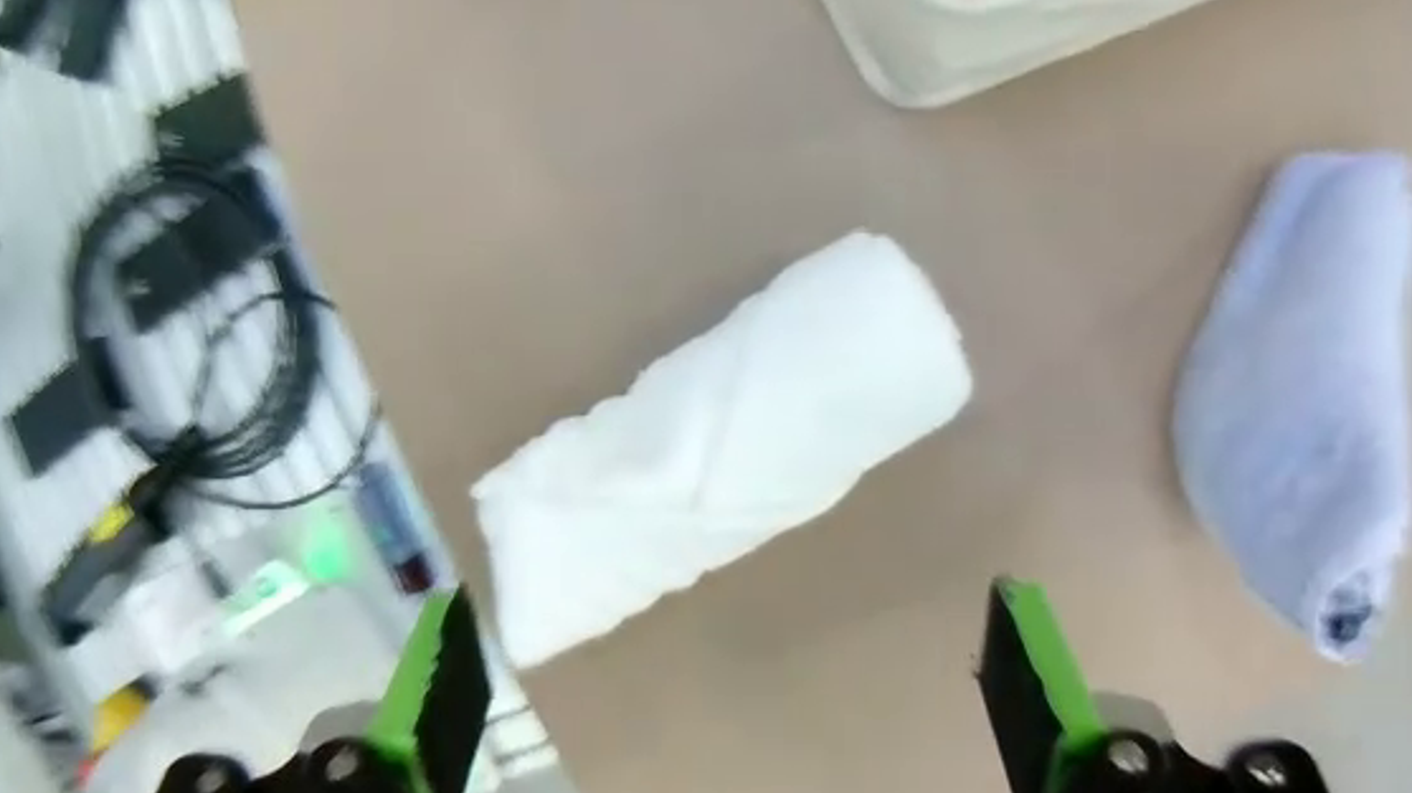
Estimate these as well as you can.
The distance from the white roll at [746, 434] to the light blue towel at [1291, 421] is 204 millimeters.
